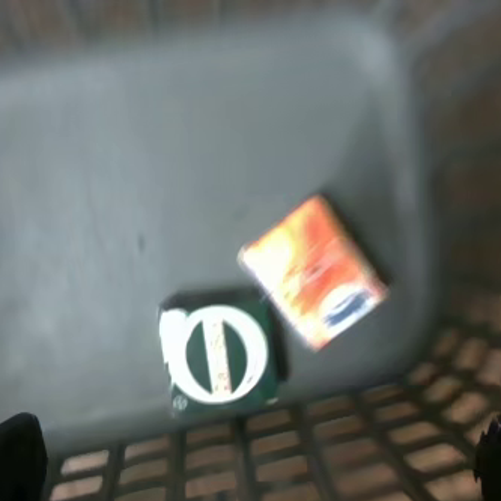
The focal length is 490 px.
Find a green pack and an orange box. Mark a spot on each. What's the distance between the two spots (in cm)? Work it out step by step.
Green pack: pixel (218, 354), depth ≈ 28.9 cm
Orange box: pixel (315, 271), depth ≈ 29.6 cm
Offset across the image ≈ 7.5 cm
Depth offset = 29.6 - 28.9 = 0.7 cm
Straight-line distance = √(offset across the image² + depth offset²) = √(7.5² + 0.7²) = 7.5 cm
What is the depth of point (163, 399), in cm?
30.5
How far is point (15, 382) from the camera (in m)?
0.29
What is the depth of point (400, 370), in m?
0.31
